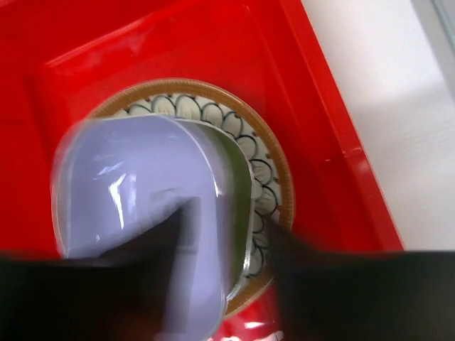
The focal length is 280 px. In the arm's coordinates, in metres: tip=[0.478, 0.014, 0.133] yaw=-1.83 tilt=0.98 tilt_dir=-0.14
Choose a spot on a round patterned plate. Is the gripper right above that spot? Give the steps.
Round patterned plate: at (266, 174)
Going straight down, the gripper lands at: (249, 200)
Error right in the image ~ 0.018 m
Error up in the image ~ 0.021 m
Image right, in the arm's axes = (cos(yaw), sin(yaw)) = (cos(-1.83), sin(-1.83)) = (-0.256, -0.967)
Image up, in the arm's axes = (-sin(yaw), cos(yaw)) = (0.967, -0.256)
Move = error right * image right + error up * image up = 0.018 * (-0.256, -0.967) + 0.021 * (0.967, -0.256) = (0.016, -0.023) m
Target = tip + move = (0.478, 0.014) + (0.016, -0.023) = (0.494, -0.009) m
Length of the move = sqrt(0.016**2 + (-0.023)**2) = 0.028 m
Lined up (within 0.02 m)? 0.028 >= 0.02, so no
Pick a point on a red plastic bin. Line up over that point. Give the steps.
Red plastic bin: at (178, 50)
Going straight down, the gripper lands at: (249, 200)
Error right in the image ~ -0.069 m
Error up in the image ~ 0.146 m
Image right, in the arm's axes = (cos(yaw), sin(yaw)) = (cos(-1.83), sin(-1.83)) = (-0.256, -0.967)
Image up, in the arm's axes = (-sin(yaw), cos(yaw)) = (0.967, -0.256)
Move = error right * image right + error up * image up = -0.069 * (-0.256, -0.967) + 0.146 * (0.967, -0.256) = (0.159, 0.029) m
Target = tip + move = (0.478, 0.014) + (0.159, 0.029) = (0.637, 0.043) m
Length of the move = sqrt(0.159**2 + 0.029**2) = 0.162 m
Already lined up (within 0.02 m)? 0.162 >= 0.02, so no
